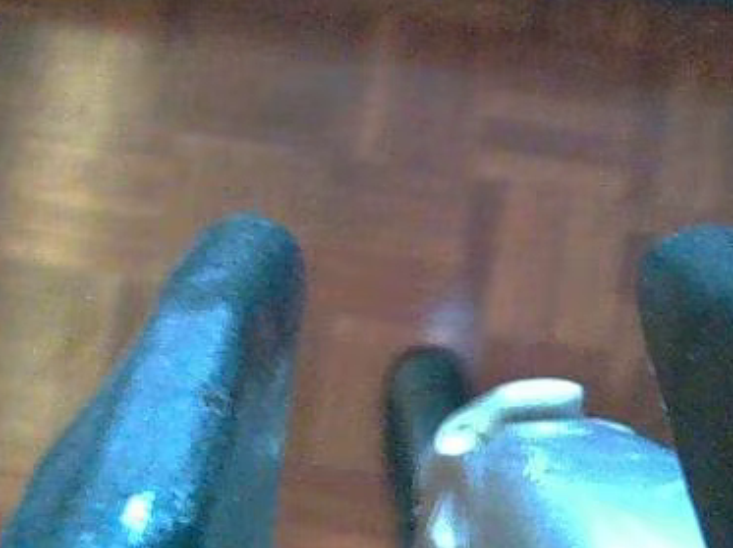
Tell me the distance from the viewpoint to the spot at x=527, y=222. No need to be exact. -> About 64 centimetres
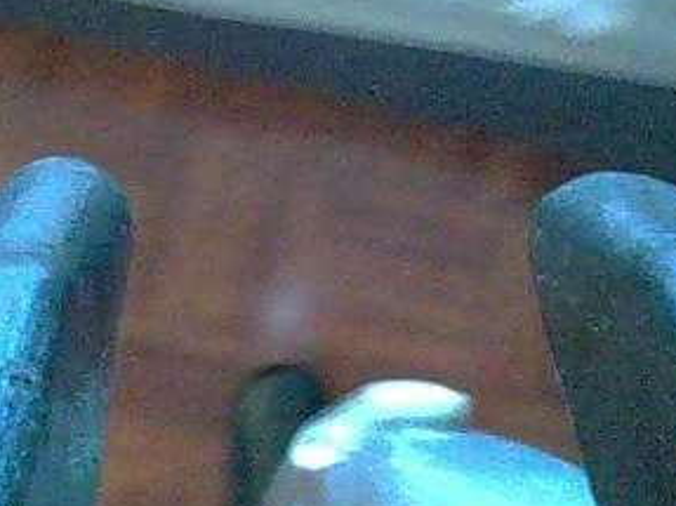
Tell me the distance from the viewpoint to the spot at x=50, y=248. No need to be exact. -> About 7 centimetres
